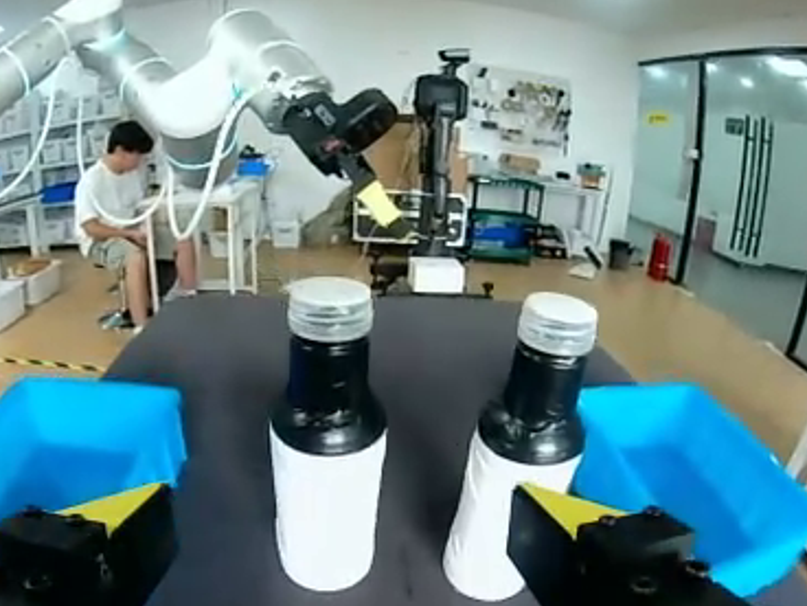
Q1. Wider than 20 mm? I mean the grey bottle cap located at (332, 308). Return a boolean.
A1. True

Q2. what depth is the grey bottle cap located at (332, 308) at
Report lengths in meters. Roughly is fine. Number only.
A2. 0.20

